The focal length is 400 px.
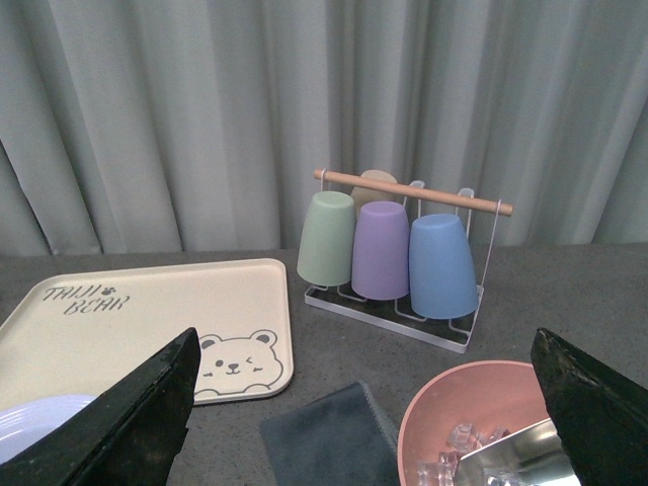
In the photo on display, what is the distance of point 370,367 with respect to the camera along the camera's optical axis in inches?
18.91

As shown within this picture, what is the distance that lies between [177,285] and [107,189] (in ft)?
0.619

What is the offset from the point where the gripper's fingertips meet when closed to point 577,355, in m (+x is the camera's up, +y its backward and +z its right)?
(-0.001, 0.015, 0.046)

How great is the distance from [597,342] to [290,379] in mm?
393

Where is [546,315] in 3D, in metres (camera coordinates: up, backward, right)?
(-0.094, -0.556, 0.307)

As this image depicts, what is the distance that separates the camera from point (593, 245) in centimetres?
72.4

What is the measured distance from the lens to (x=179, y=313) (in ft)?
1.865

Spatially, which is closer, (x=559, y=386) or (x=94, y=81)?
(x=559, y=386)

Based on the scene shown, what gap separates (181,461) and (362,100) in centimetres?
53.8

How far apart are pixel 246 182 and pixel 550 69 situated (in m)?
0.485

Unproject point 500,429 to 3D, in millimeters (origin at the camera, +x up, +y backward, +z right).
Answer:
(-167, -367, 161)

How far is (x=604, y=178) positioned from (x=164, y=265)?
0.750 m

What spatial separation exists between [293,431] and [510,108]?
0.570 m

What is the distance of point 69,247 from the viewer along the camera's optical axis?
70.3 cm

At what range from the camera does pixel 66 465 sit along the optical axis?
0.061m

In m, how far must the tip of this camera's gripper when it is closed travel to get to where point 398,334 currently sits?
0.445

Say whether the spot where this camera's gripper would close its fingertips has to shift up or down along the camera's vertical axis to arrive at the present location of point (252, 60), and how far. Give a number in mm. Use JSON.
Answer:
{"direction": "up", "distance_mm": 290}

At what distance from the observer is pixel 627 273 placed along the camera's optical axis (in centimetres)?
64.2

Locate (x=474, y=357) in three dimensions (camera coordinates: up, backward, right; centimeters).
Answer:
(-13.5, -49.1, 18.3)

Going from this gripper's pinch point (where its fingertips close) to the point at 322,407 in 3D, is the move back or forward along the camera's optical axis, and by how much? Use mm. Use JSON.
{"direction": "forward", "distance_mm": 315}

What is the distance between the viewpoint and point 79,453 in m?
0.063

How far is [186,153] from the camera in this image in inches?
24.91

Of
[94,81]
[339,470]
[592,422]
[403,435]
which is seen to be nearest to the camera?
[592,422]

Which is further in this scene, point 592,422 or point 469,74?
point 469,74

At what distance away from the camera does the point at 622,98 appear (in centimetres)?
60.4

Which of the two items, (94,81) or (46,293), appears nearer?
(94,81)

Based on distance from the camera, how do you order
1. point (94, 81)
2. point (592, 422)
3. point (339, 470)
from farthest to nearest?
1. point (94, 81)
2. point (339, 470)
3. point (592, 422)
